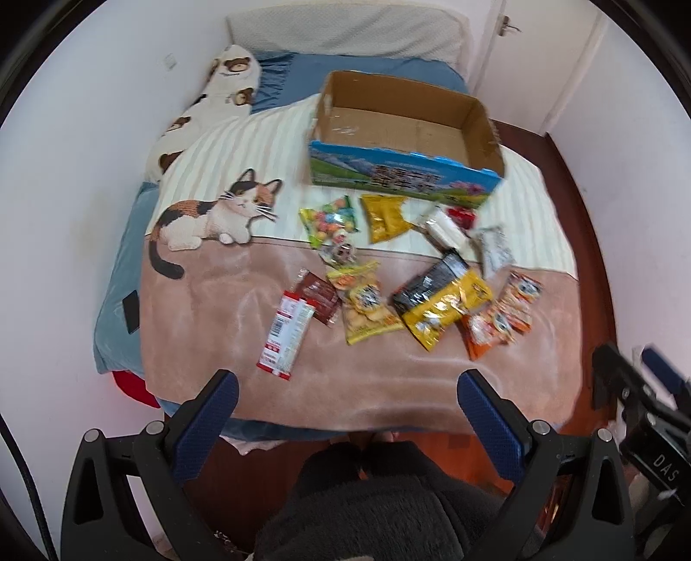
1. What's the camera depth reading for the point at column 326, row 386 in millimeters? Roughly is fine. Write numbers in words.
three hundred sixty-nine millimetres
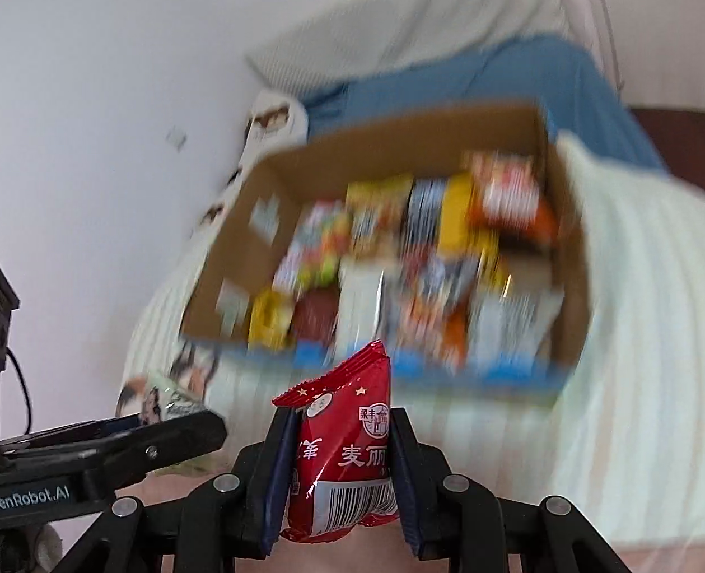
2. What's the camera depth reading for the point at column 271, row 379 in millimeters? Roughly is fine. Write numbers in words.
three hundred fifty-nine millimetres
